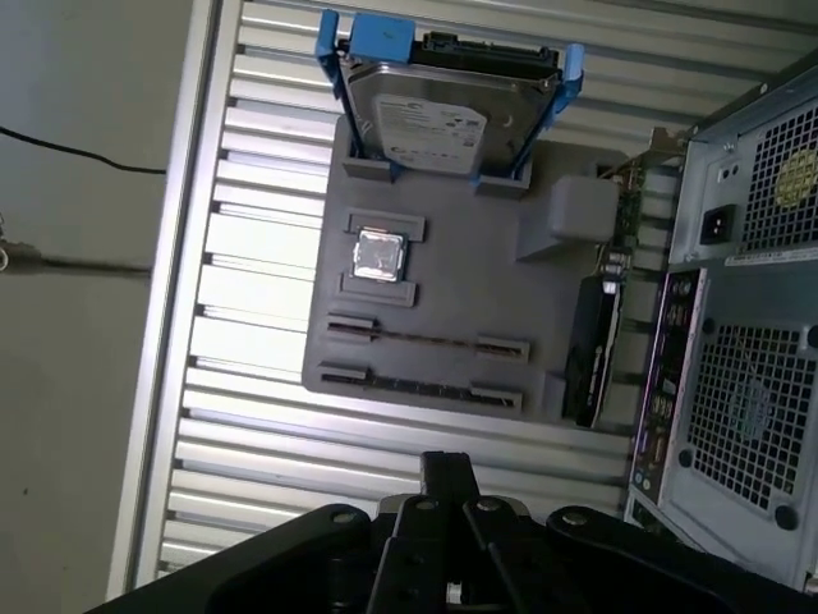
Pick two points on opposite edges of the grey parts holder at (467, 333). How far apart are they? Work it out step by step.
True span: about 16.3 cm
Edges: (443, 408), (473, 186)
Span in pixels = sqrt((473 - 443)^2 + (408 - 186)^2) = 224 px
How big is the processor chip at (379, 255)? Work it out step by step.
True span: about 3.5 cm
Edges: (355, 251), (404, 260)
Span in pixels = sqrt((404 - 355)^2 + (260 - 251)^2) = 50 px
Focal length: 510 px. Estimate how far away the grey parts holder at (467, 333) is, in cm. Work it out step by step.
Distance = focal length * true span / span in pixels = 510 * 16.3 / 224 = 37.1 cm
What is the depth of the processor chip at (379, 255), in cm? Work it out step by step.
Distance = focal length * true span / span in pixels = 510 * 3.5 / 50 = 35.7 cm
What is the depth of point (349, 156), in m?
0.334
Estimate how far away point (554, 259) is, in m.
0.368
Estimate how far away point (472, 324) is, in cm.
36.9
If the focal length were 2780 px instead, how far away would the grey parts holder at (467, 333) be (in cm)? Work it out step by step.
Distance = focal length * true span / span in pixels = 2780 * 16.3 / 224 = 202.3 cm
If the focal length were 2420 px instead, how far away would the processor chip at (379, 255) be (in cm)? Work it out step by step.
Distance = focal length * true span / span in pixels = 2420 * 3.5 / 50 = 169.4 cm
